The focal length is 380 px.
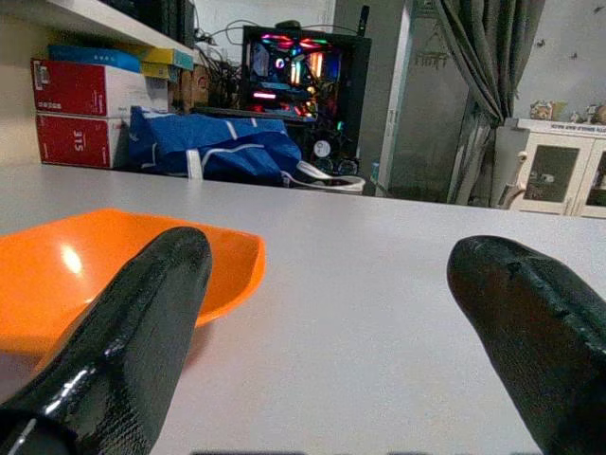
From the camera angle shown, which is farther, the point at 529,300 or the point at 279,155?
the point at 279,155

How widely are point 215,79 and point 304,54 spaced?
0.324 m

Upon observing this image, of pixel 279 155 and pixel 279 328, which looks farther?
pixel 279 155

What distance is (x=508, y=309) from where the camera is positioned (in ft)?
0.256

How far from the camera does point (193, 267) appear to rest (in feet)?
0.293

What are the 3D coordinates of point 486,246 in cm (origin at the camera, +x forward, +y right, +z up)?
(9.0, 4.3, -0.5)

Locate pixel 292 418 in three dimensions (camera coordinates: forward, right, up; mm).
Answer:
(201, -8, -104)

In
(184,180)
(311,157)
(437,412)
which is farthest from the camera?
(311,157)

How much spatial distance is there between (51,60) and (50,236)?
0.707 m

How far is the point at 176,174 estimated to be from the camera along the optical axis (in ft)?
2.590

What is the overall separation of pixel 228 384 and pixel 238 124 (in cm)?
65.9

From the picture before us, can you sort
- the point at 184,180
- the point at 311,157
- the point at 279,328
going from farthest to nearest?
the point at 311,157 → the point at 184,180 → the point at 279,328

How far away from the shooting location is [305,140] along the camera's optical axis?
3.515 feet

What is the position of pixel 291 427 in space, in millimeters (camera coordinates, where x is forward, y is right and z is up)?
(196, -8, -105)

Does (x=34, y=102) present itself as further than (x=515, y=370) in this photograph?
Yes

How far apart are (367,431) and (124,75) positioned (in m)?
0.885

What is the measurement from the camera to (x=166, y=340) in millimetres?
73

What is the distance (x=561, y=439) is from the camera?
6.7 centimetres

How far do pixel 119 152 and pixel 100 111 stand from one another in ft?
0.302

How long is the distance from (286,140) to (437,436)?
719 mm

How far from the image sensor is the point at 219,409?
20.0 cm

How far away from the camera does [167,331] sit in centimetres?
7.4

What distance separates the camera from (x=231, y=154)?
0.779 meters
